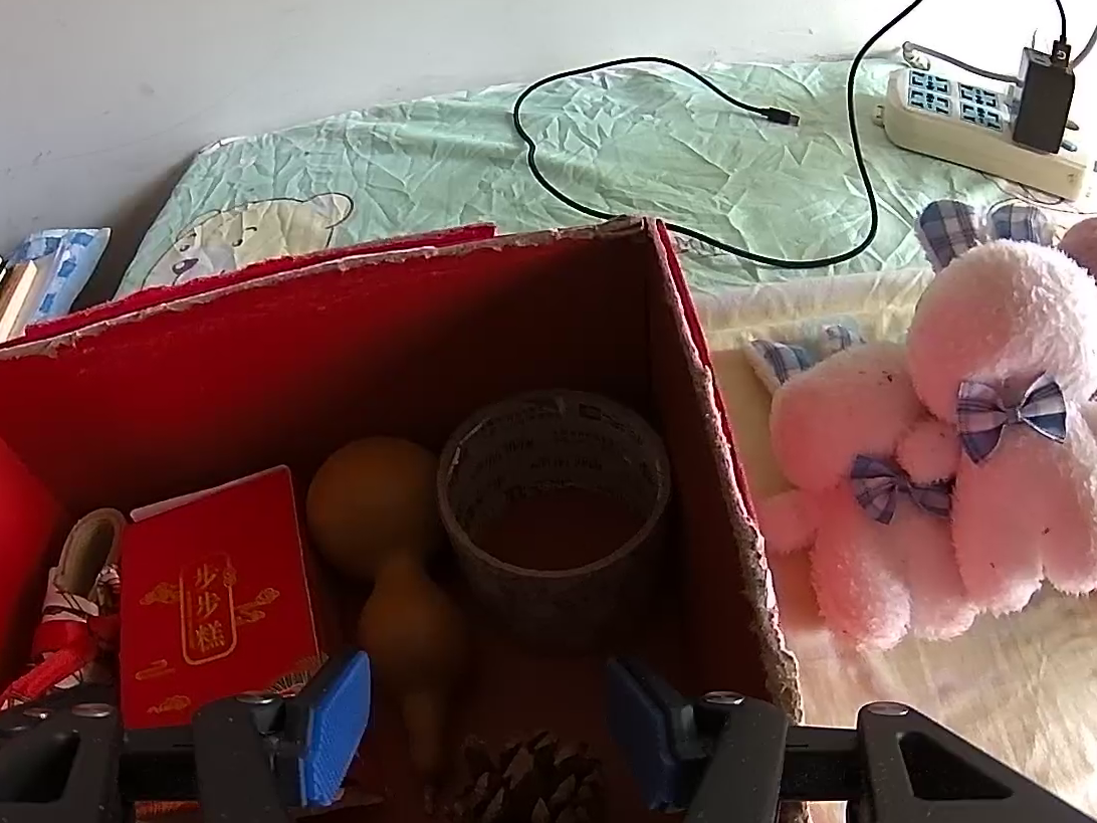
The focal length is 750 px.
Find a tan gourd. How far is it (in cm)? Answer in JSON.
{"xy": [368, 505], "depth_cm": 27.7}
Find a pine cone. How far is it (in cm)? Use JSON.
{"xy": [529, 801], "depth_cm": 20.2}
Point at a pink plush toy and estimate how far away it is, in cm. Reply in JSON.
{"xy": [876, 533], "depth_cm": 24.8}
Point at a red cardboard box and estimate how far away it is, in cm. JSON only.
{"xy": [234, 379], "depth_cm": 27.2}
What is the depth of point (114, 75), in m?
0.545
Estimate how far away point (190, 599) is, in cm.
26.5
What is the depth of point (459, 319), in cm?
25.7
